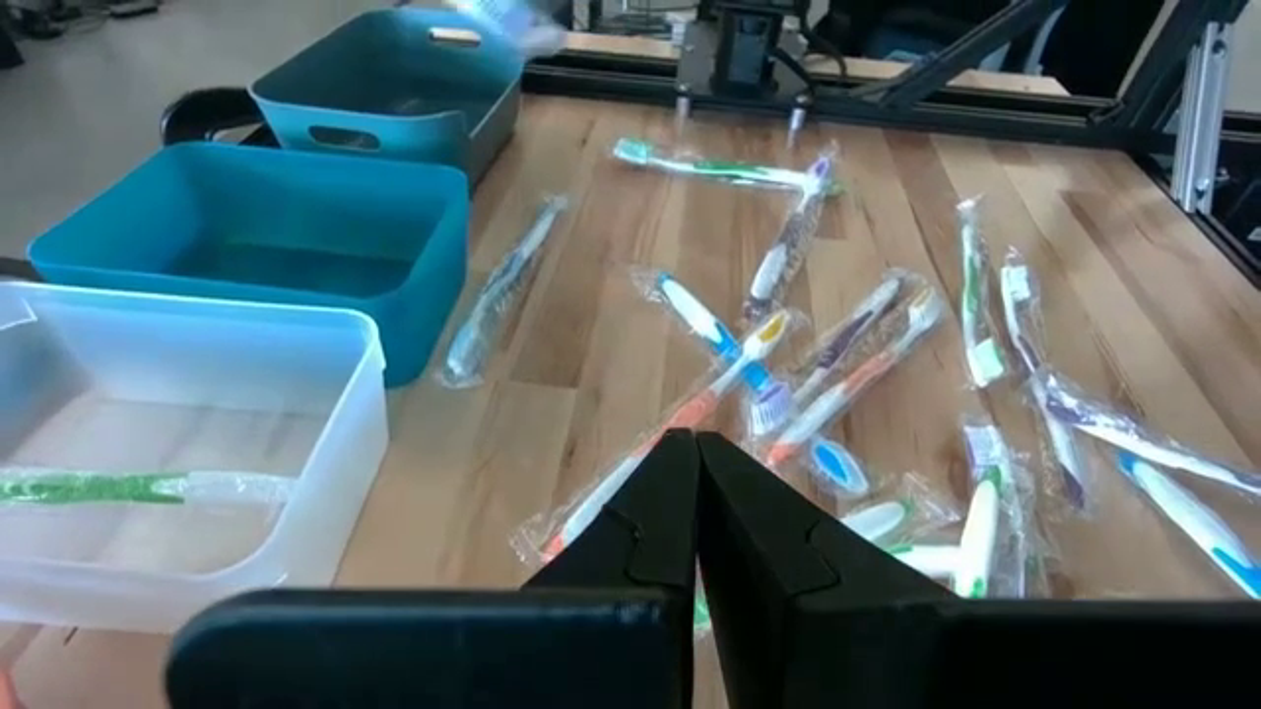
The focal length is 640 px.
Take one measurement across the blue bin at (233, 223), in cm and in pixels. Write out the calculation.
Actual size: about 19.5 cm
Opposite edges: (118, 183), (460, 289)
Apparent size = sqrt((460 - 118)^2 + (289 - 183)^2) = 358 px
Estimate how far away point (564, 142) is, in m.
0.56
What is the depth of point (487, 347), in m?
0.37
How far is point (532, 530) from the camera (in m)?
0.28
